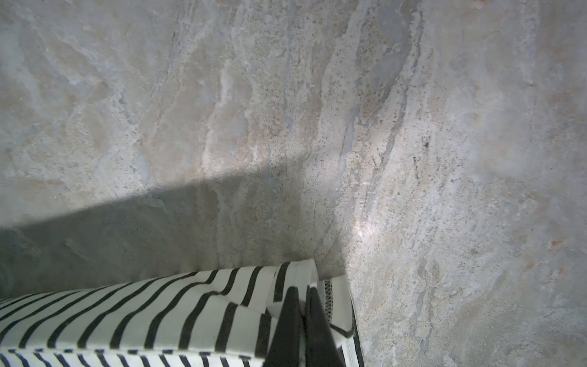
### Which is at less depth: the spot at pixel [434, 47] or the spot at pixel [489, 305]?
spot at pixel [434, 47]

### Is it the spot at pixel [328, 56] or the spot at pixel [255, 240] that's farther from the camera?
spot at pixel [255, 240]

### The spot at pixel [120, 217] vs the spot at pixel [321, 95], which is nearer the lens?
spot at pixel [321, 95]

### Give the depth of the spot at pixel [390, 116] relative to the camera. In centimeters, please. Just the number.
13.6

